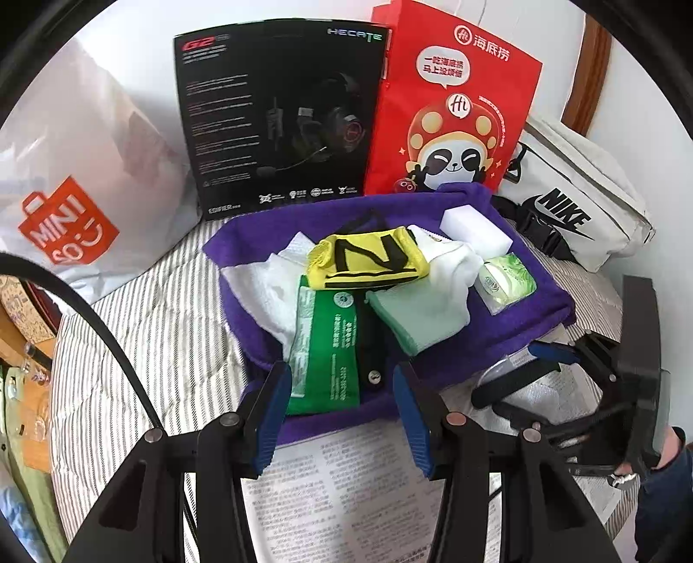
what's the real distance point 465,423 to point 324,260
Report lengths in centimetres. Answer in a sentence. It's about 17.4 centimeters.
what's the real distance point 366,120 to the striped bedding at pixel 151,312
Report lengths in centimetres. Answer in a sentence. It's about 30.5 centimeters.
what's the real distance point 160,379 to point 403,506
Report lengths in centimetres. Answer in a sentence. It's about 21.6 centimeters.
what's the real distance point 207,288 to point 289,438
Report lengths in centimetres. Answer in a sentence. It's about 16.7 centimeters.
